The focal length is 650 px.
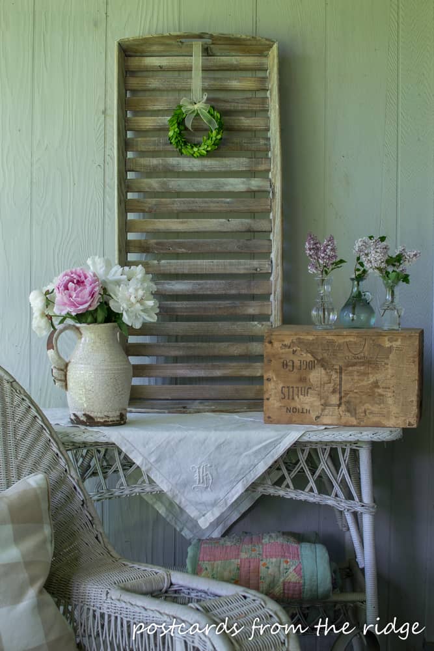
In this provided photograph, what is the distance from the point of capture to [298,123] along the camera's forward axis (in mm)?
1942

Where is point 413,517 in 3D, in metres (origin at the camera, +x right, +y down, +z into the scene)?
(0.59, 0.57, 1.95)

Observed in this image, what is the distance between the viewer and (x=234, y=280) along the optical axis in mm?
1901

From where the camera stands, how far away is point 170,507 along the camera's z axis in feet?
5.74

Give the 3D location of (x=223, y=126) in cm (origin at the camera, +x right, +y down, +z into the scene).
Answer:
(2, -57, 188)

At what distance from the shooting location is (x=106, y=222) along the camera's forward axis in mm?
1950

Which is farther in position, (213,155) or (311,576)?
(213,155)

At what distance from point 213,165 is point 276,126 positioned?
0.21m

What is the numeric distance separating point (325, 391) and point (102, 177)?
0.93 meters

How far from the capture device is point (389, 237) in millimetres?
1928

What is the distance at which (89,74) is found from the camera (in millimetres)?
1942

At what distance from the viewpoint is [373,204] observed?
1.93 meters

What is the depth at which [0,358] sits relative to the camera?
6.43 feet

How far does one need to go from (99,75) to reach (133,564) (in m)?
1.40

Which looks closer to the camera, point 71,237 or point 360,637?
point 360,637

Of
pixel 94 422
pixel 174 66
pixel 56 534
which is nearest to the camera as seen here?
pixel 56 534

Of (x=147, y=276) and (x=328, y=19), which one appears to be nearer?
(x=147, y=276)

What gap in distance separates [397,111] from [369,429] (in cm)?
97

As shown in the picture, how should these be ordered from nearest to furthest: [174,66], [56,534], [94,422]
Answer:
[56,534]
[94,422]
[174,66]

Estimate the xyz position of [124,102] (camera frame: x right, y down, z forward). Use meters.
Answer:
(-0.27, -0.64, 1.88)

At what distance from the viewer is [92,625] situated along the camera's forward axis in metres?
1.19

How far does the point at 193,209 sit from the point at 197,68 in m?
0.40

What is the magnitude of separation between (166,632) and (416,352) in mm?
851
